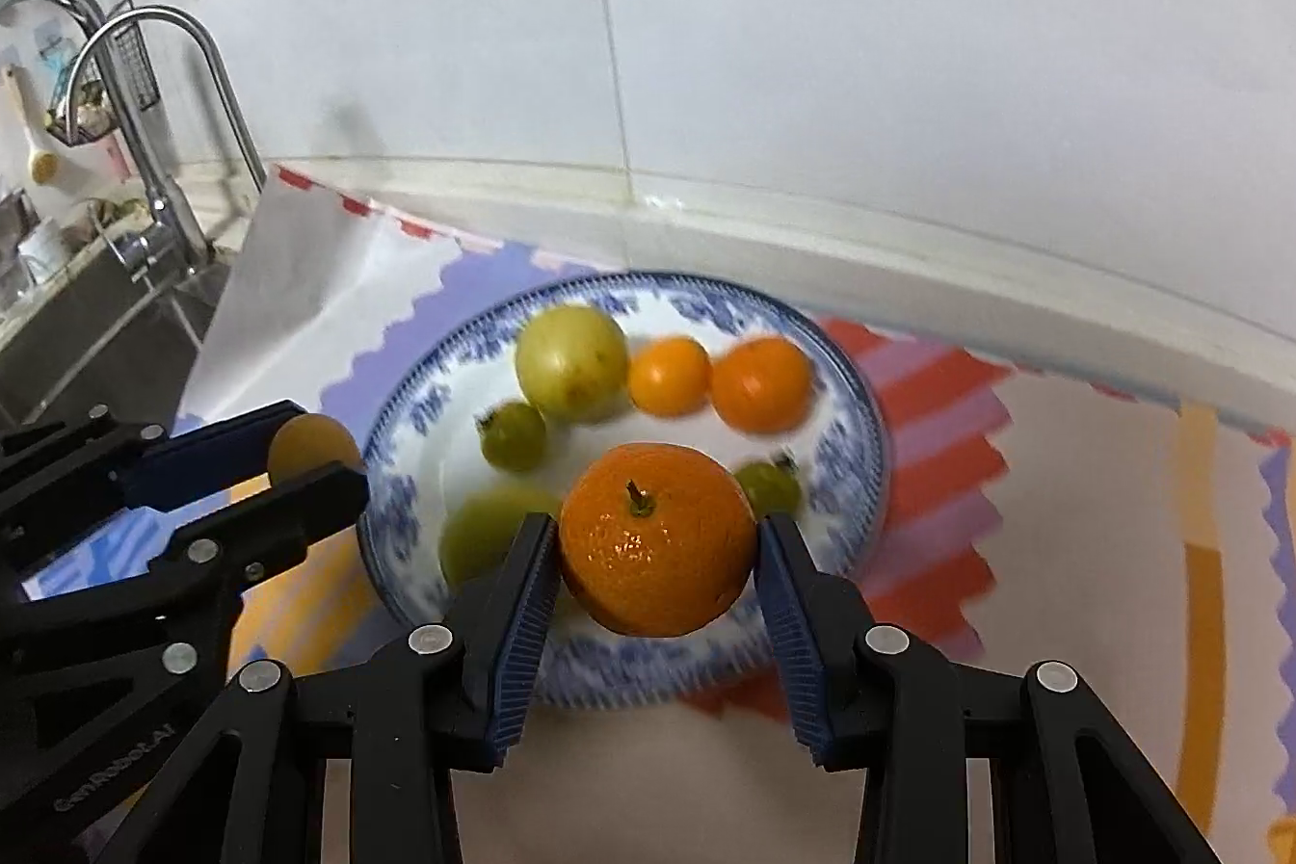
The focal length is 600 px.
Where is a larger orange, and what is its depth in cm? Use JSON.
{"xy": [656, 528], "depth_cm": 10.5}
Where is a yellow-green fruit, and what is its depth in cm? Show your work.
Pixel: (570, 353)
Opposite edges: (572, 305), (572, 422)
Apparent size = 422 - 305 = 117 px
True size ≈ 4.8 cm
Depth = focal length · true size / apparent size = 600 · 4.8 / 117 = 24.6 cm
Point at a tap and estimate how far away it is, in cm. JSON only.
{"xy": [174, 219], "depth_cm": 43.6}
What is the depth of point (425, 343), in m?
0.313
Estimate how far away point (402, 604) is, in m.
0.187
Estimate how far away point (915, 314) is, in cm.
26.4
